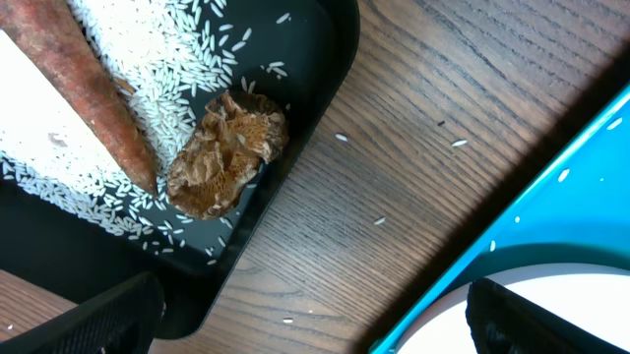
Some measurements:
### Should a centred tool travel towards or away from the right side of the frame to grab the black tray at pixel (x=60, y=252)?
away from

### Trimming one side off the image so that the part of the teal tray at pixel (x=563, y=224) is cut out, which side goes, the left or right?
right

